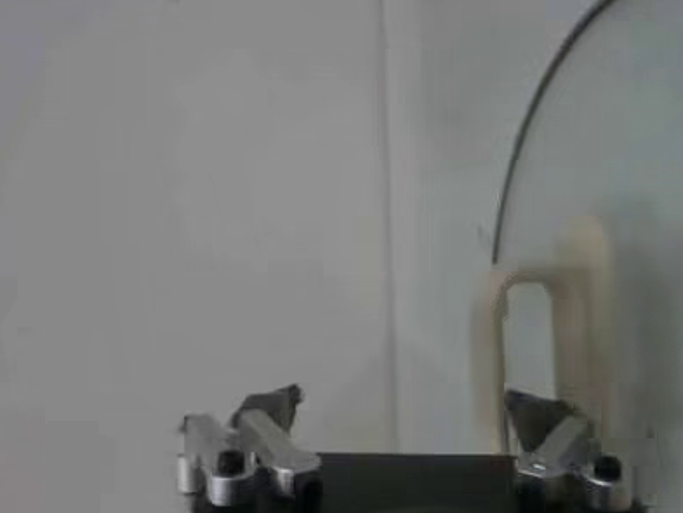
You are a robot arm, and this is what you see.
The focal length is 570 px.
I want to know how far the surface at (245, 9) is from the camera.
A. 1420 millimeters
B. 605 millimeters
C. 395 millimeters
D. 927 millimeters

B. 605 millimeters

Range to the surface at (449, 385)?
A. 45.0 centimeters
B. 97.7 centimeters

A. 45.0 centimeters

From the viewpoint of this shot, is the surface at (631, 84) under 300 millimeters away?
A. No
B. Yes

B. Yes

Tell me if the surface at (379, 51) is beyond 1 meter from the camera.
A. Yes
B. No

B. No

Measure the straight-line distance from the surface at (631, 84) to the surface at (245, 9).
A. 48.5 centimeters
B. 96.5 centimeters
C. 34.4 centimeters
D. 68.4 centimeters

A. 48.5 centimeters

